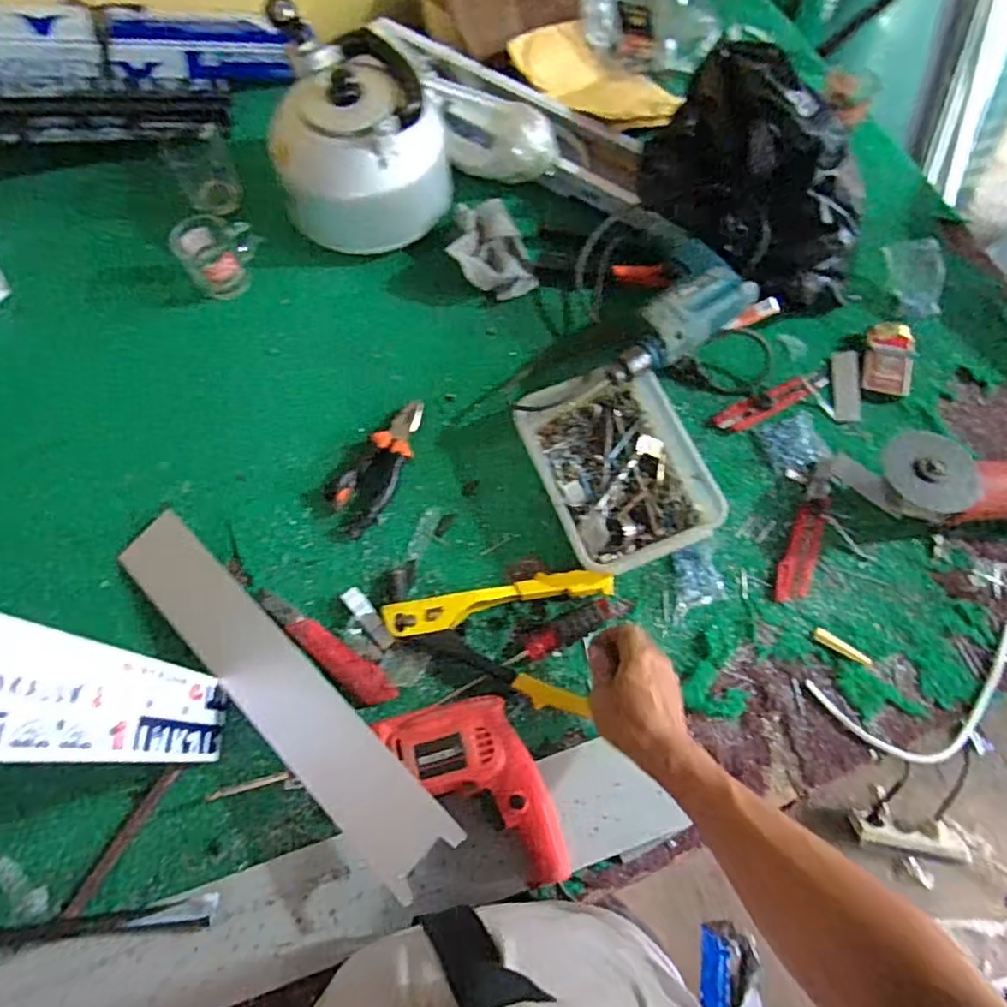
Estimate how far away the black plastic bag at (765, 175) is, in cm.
78.2
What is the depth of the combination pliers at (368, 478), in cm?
75.2
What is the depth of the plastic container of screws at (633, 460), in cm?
71.2
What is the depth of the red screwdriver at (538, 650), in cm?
66.7
